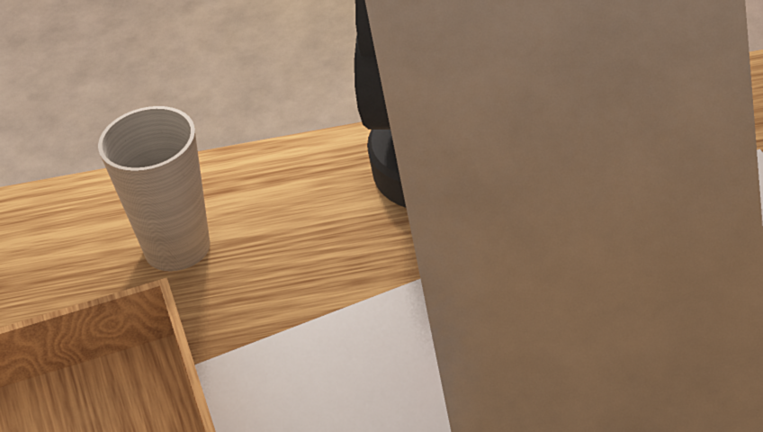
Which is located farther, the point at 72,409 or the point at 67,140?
the point at 67,140

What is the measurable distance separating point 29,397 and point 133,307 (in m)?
0.102

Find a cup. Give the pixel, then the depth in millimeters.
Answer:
[159,184], 1940 millimeters

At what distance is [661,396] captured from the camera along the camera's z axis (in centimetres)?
168.7

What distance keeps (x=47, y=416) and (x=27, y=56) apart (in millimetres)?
1973

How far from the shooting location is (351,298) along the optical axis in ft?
6.419

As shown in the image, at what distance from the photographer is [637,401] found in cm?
169.1

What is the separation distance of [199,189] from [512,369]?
0.397 m

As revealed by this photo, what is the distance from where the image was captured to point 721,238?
1594 mm

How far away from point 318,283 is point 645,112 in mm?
503

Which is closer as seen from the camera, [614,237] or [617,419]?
[614,237]

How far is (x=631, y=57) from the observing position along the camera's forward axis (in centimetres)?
150.1

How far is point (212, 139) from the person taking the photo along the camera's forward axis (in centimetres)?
361.1

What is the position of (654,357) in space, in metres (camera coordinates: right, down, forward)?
(0.175, 0.091, 1.664)

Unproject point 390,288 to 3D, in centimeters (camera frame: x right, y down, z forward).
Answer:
(0.7, 5.5, 195.8)

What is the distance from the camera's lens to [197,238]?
1999 millimetres

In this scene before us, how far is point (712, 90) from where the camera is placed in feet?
4.977

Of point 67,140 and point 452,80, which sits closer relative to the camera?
point 452,80
